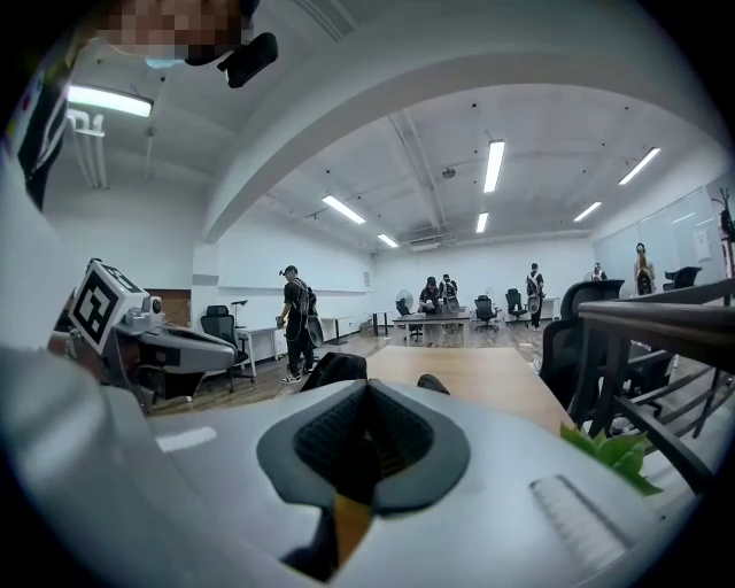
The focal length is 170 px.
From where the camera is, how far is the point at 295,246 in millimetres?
3910

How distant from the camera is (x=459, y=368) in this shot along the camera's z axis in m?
0.725

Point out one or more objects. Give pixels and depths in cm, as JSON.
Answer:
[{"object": "bag", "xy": [337, 371], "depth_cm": 33.3}]

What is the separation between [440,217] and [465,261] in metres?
1.765

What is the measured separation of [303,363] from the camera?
276.1 cm

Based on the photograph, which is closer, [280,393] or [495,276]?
[280,393]

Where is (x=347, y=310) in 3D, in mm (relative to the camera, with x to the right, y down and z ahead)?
(-639, 534, 5527)

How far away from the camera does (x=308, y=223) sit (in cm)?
416.7

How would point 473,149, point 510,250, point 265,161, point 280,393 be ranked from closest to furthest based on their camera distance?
point 265,161 → point 280,393 → point 473,149 → point 510,250

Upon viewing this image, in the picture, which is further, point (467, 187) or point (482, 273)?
point (482, 273)

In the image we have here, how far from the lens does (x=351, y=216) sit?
3.433m

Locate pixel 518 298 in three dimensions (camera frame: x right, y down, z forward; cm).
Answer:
(515.5, 13.4, 481.9)

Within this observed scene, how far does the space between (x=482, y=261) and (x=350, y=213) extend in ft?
15.633

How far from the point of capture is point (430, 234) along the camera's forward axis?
569.2 centimetres

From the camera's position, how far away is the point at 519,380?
0.492 metres

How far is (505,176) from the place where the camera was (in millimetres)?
2952

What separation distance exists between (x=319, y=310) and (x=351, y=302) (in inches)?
55.96

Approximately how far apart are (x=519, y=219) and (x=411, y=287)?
4.468m
